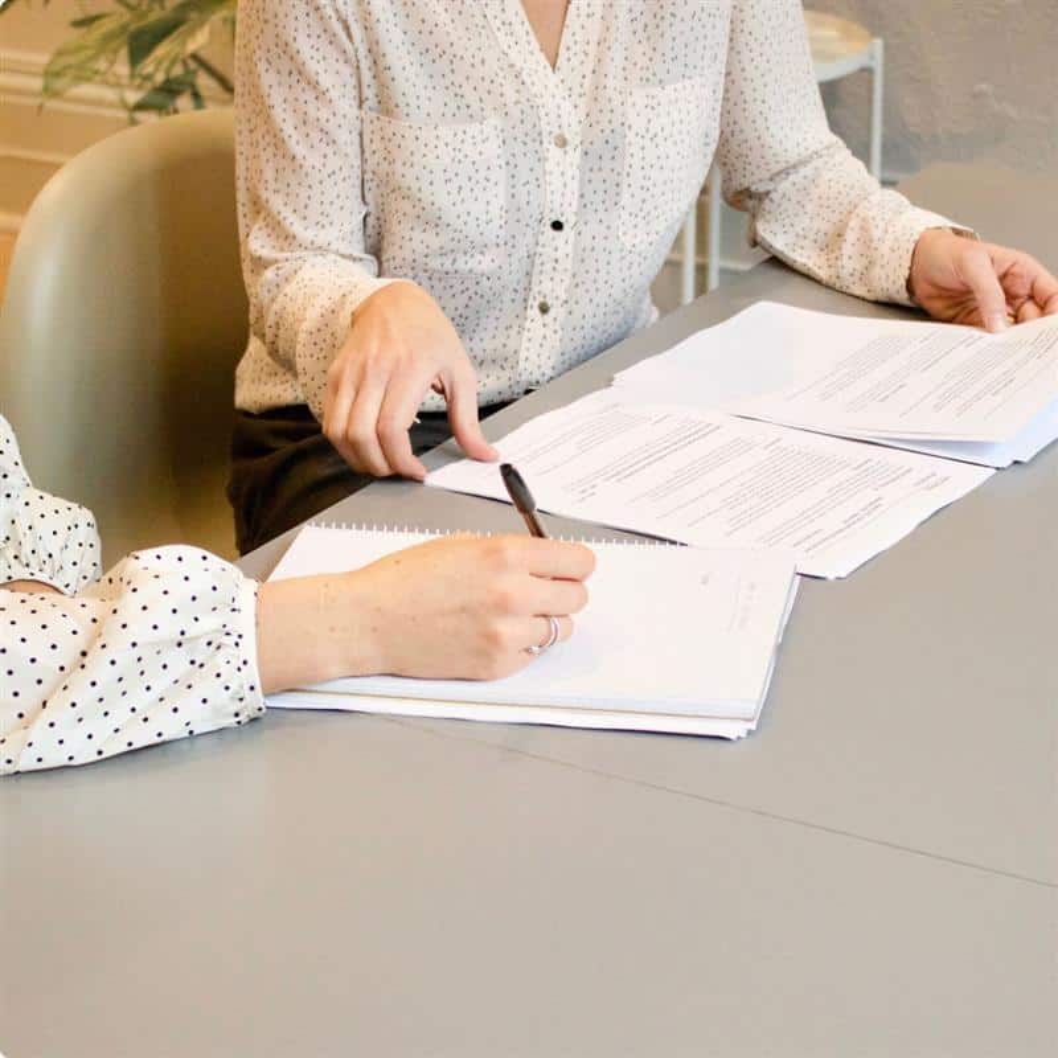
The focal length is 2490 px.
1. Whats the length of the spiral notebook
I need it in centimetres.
24
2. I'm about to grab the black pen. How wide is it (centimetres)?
1
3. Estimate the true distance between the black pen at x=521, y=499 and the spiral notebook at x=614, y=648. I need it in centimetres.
10
